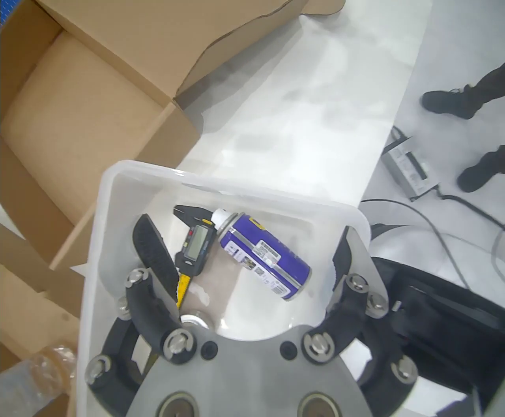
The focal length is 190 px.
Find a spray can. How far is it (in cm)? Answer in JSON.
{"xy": [251, 245], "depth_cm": 17.9}
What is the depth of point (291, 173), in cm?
22.2
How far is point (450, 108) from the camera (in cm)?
80.3
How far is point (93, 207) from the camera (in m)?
0.175
